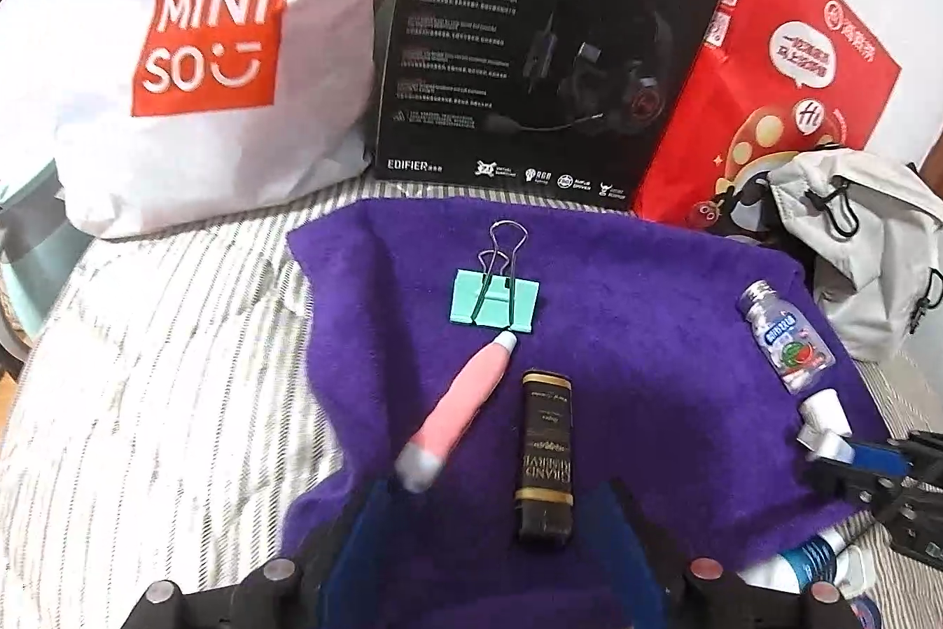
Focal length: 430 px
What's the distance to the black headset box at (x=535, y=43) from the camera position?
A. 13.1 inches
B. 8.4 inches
B
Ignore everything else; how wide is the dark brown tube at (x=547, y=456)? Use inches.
0.8 inches
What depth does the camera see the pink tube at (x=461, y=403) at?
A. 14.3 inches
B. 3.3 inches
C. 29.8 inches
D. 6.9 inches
D
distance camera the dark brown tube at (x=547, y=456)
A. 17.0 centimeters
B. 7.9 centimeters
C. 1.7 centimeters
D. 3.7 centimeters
A
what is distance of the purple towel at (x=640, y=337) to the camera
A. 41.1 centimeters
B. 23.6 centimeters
B
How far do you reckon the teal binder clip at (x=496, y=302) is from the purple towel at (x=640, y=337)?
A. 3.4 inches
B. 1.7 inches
A
